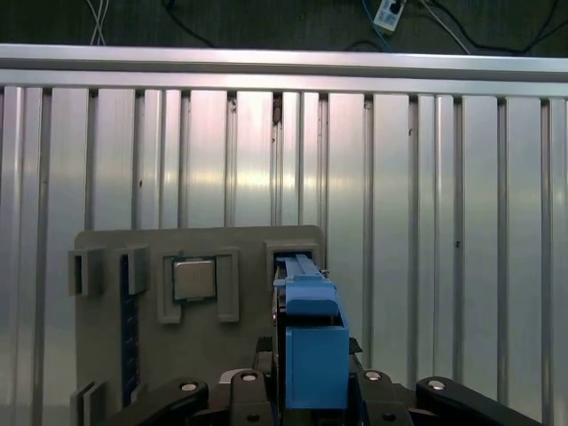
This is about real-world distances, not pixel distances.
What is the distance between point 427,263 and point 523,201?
103mm

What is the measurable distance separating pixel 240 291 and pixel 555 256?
278mm

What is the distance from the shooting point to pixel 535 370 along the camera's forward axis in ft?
1.001

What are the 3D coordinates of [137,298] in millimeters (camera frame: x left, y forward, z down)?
(120, 289, 67)

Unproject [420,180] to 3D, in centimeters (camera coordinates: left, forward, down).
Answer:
(-12.2, 30.9, -3.2)

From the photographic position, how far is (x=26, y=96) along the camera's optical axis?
302 millimetres

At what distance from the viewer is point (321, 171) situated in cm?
30.8

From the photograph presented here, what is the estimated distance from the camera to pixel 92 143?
30.5 cm

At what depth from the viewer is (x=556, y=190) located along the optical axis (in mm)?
311

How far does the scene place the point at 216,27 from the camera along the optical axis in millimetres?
1150

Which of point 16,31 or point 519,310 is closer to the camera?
point 519,310

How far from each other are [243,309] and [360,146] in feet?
0.562

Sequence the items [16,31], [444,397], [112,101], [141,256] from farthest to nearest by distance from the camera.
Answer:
[16,31]
[112,101]
[141,256]
[444,397]

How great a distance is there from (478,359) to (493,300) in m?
0.053

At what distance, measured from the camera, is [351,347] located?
14.5 centimetres

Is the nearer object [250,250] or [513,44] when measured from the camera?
[250,250]

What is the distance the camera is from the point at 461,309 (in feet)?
1.007

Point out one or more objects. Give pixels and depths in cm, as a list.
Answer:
- holder (240,245): 29.3 cm
